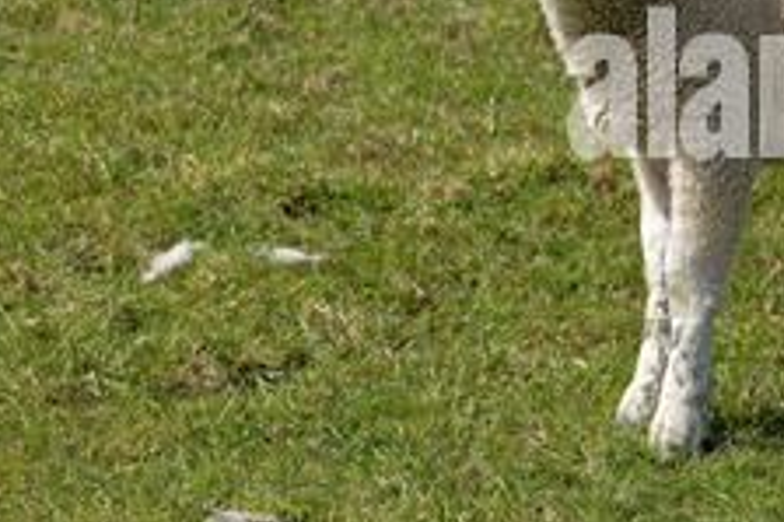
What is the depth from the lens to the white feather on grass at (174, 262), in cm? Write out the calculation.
Edges: (140, 277), (201, 245)
Real size across the view: about 27.4 cm
Apparent size = sqrt((201 - 140)^2 + (277 - 245)^2) = 69 px
Focal length: about 2540 px
Distance from the camera = focal length * real size / apparent size = 2540 * 27.4 / 69 = 1008.6 cm
